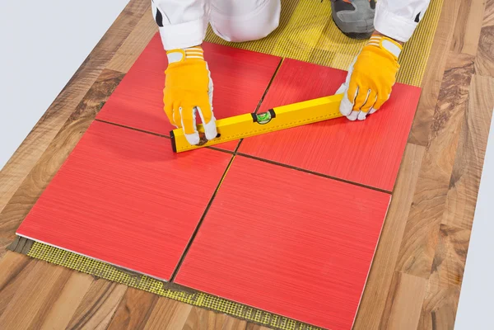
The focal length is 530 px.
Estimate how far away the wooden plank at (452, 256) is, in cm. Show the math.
Edge pixels: (456, 227), (446, 284)
True size ~ 23.6 cm
Apparent size = sqrt((456 - 446)**2 + (284 - 227)**2) = 58 px
Depth = focal length * true size / apparent size = 530 * 23.6 / 58 = 215.7 cm
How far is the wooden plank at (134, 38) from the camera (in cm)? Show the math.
Edge pixels: (150, 11), (107, 69)
True size ~ 40.5 cm
Apparent size = sqrt((150 - 107)**2 + (69 - 11)**2) = 72 px
Depth = focal length * true size / apparent size = 530 * 40.5 / 72 = 298.1 cm
